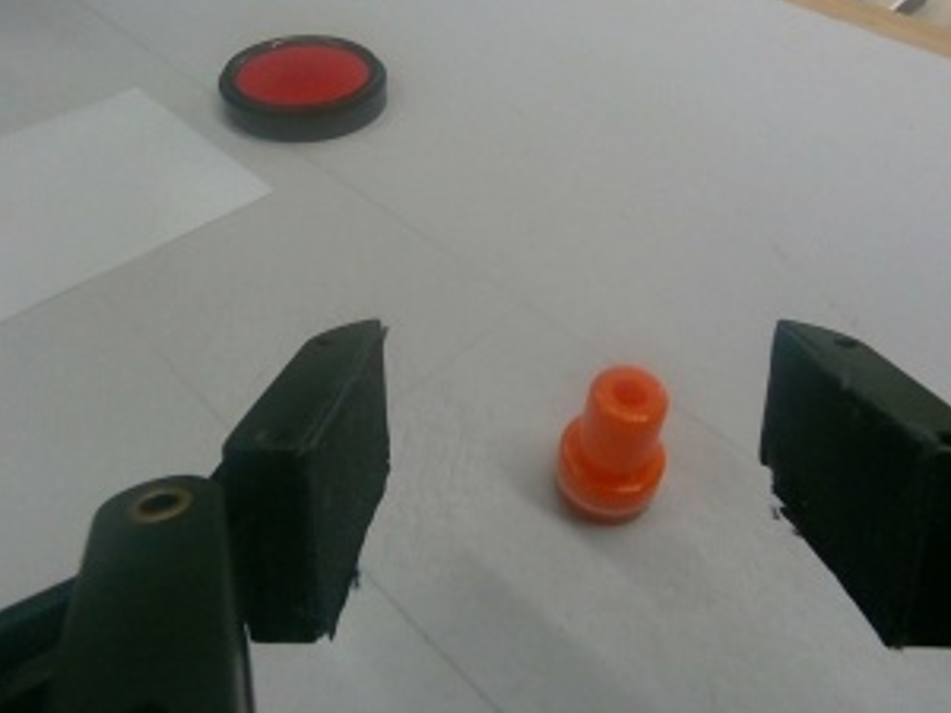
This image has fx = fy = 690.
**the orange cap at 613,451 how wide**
2.4 centimetres

